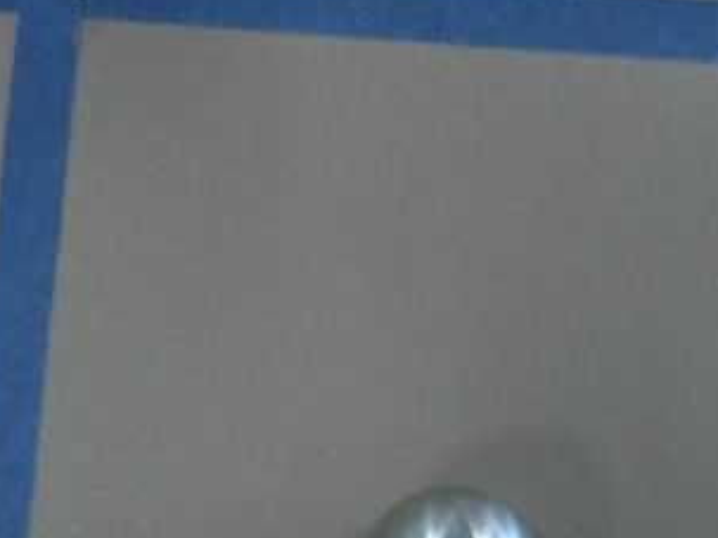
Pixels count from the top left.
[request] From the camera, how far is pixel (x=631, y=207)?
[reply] Maybe 163 millimeters.
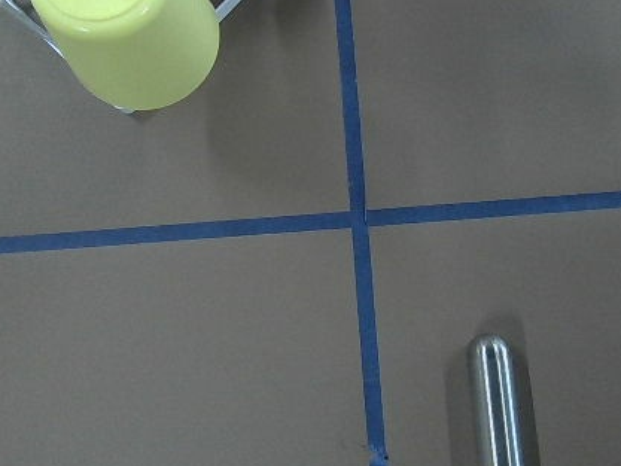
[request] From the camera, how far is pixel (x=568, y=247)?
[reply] Maybe 398 millimeters.
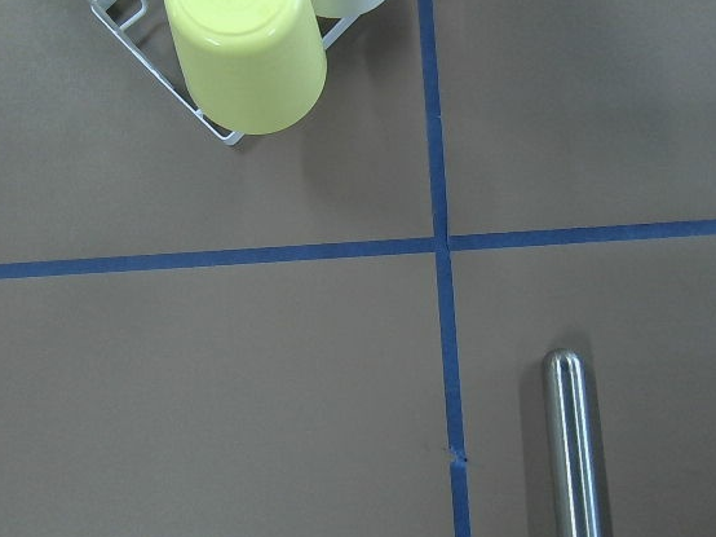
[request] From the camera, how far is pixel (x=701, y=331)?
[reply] Maybe 376 millimeters.
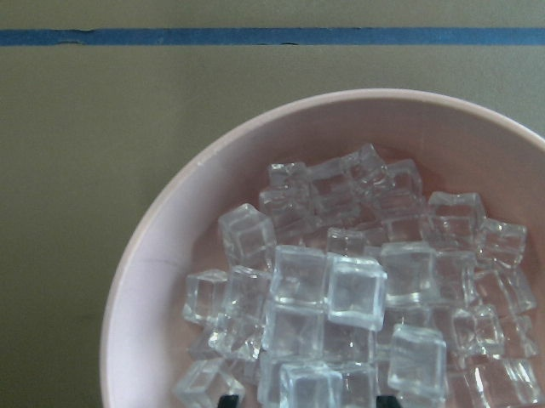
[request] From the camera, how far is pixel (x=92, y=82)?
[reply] Maybe 239 millimeters.
